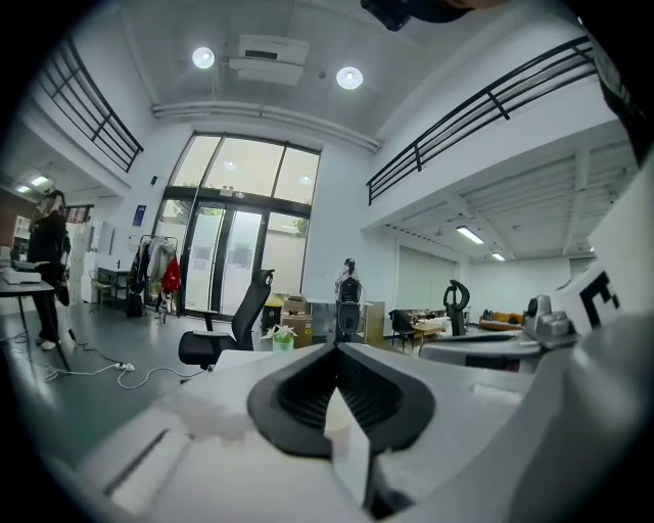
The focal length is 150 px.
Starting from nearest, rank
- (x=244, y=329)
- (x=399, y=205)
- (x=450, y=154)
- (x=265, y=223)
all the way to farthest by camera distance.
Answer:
(x=244, y=329) → (x=450, y=154) → (x=399, y=205) → (x=265, y=223)

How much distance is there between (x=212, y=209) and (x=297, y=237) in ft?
6.50

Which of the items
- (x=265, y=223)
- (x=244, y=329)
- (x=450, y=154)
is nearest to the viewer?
(x=244, y=329)

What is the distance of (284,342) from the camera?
52.1 centimetres

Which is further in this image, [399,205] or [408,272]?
[408,272]

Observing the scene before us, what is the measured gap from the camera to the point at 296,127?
2.99 metres

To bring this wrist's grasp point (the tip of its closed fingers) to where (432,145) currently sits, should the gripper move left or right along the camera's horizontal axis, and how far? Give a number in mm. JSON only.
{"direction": "right", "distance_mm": 1629}

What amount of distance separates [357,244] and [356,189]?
1.33 metres

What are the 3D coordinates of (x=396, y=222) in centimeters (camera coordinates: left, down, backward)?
(-149.9, -94.5, -326.2)

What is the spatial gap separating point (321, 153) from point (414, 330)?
4812mm

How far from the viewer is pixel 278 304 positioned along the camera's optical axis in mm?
2793

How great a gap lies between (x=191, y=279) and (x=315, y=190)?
3248 mm

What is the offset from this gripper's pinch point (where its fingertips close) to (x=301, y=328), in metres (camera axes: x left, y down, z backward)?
(0.453, 0.956, -2.176)

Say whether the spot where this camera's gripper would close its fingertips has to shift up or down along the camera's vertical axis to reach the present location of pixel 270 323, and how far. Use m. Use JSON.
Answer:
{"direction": "down", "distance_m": 1.069}

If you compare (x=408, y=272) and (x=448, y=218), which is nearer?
(x=448, y=218)

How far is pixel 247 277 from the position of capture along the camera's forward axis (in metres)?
2.92

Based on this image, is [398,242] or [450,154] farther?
[398,242]

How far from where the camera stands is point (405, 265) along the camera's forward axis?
3766 mm

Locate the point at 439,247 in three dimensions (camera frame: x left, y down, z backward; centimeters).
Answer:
(-337.5, -50.4, -417.7)

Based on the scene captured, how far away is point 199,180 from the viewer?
2552 mm

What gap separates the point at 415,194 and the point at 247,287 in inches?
136.75

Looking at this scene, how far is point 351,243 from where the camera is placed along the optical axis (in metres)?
3.30

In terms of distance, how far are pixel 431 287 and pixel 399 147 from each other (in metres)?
3.79

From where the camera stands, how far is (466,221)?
247.2 centimetres

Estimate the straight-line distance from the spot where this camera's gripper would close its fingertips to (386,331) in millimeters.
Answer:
3887

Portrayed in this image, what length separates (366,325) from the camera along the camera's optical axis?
2.96 meters

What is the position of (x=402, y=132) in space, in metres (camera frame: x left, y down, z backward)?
(-1.511, -2.789, -2.498)
